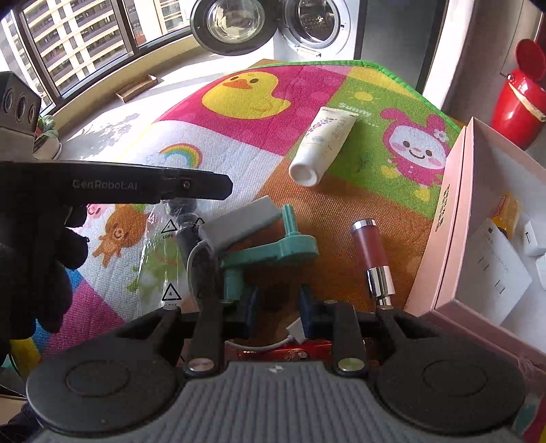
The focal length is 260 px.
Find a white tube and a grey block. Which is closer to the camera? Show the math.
White tube: at (322, 146), depth ≈ 21.1 cm
Grey block: at (238, 222), depth ≈ 17.9 cm
Comparison: 17.9 < 21.1
Closer to the camera: grey block
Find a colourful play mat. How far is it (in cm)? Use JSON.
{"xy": [259, 136], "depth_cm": 25.6}
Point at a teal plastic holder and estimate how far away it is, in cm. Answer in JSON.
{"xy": [273, 252], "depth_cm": 16.6}
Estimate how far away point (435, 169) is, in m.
0.23
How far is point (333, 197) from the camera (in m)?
0.21
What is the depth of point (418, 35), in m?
0.67
